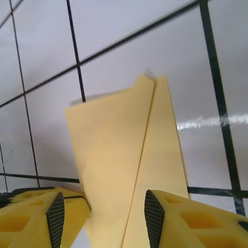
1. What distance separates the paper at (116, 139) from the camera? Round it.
6 in.
